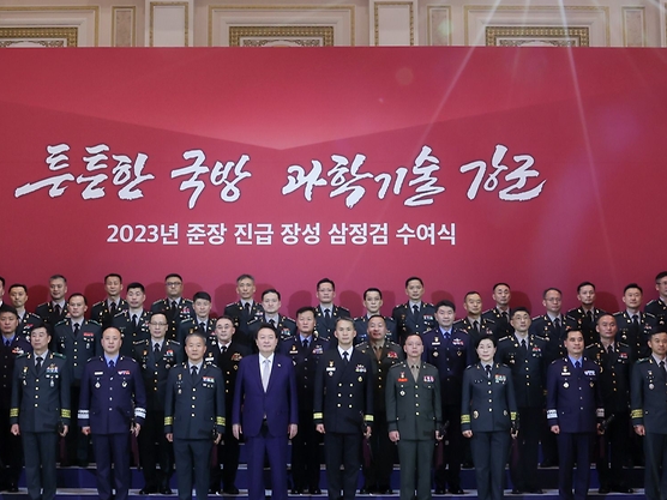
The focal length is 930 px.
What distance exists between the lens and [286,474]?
6.32m

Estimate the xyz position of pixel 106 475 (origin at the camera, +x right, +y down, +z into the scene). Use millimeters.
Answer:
(-1533, 1521, 6211)

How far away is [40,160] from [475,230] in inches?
146

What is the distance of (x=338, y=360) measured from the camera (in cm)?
644

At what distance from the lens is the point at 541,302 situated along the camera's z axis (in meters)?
7.83

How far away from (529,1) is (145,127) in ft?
13.1

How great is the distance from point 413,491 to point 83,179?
3.73m

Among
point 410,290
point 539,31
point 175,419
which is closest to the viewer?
point 175,419

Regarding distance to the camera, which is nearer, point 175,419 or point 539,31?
point 175,419

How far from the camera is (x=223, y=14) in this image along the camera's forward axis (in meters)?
9.01

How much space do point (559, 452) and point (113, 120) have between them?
14.6 feet

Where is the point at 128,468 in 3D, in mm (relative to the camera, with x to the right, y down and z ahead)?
(-1381, 1474, 6224)

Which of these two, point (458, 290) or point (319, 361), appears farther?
point (458, 290)

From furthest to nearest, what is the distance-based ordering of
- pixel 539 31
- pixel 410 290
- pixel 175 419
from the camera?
1. pixel 539 31
2. pixel 410 290
3. pixel 175 419

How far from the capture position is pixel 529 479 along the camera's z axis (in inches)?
266

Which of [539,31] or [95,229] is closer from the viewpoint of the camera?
[95,229]

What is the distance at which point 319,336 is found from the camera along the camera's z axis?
6973 mm

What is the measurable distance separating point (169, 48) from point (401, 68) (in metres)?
1.99

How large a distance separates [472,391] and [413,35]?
3.97 meters

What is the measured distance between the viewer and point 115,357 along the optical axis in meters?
6.42

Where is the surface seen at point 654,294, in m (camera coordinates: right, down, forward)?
(2.65, 0.37, 7.88)

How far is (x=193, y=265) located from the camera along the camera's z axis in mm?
7753

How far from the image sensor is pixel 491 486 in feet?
21.1
